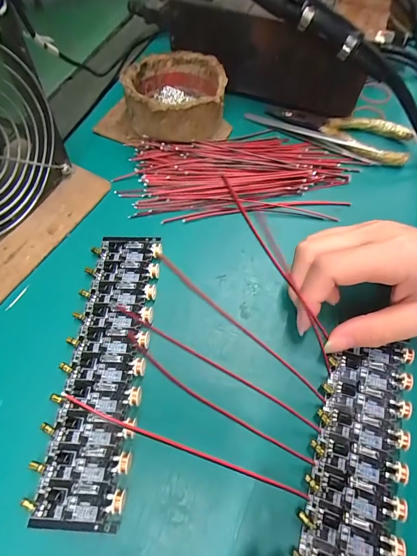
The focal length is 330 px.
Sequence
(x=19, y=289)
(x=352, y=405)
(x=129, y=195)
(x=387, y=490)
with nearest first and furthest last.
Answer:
(x=387, y=490)
(x=352, y=405)
(x=19, y=289)
(x=129, y=195)

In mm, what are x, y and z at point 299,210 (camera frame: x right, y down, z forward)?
(70, -52, 252)

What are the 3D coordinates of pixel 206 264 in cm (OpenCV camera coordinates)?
(-0.1, -0.9, 22.8)

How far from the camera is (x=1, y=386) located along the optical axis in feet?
0.603

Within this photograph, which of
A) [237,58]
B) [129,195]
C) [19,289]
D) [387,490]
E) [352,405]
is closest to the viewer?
[387,490]

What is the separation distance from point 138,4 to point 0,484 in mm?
383

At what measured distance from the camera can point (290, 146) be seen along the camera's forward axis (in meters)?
0.292

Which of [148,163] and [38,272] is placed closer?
[38,272]

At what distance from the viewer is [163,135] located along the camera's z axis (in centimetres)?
26.9

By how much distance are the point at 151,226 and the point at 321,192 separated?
140 millimetres

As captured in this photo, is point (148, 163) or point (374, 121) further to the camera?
point (374, 121)

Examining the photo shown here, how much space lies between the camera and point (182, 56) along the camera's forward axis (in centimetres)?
28.6

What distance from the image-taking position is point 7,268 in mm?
216

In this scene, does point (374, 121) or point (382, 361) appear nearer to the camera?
point (382, 361)

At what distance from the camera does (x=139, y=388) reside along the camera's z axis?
0.588 feet

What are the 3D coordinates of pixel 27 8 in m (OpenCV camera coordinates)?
(-0.223, -0.332, 0.402)

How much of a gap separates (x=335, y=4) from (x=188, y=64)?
0.434ft

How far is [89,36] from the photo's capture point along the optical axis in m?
0.448

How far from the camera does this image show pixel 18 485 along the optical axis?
6.24 inches

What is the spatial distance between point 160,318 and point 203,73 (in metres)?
0.229

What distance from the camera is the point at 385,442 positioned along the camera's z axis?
0.562ft

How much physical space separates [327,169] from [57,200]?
219 millimetres

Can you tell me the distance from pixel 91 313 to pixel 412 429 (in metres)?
0.192
